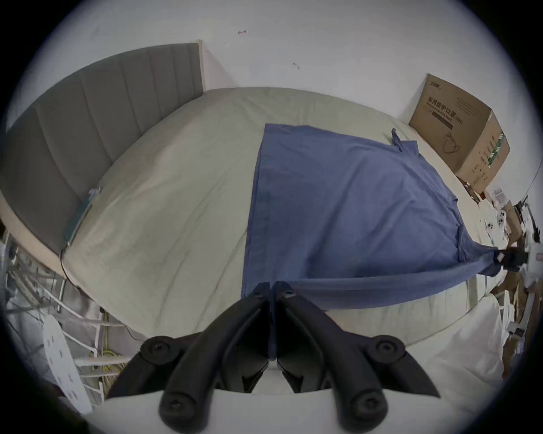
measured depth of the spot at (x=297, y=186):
26.6 cm
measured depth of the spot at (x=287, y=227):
21.7 cm
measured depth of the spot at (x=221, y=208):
23.3 cm
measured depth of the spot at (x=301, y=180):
27.5 cm
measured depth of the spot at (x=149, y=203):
23.3 cm
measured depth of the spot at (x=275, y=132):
38.0 cm
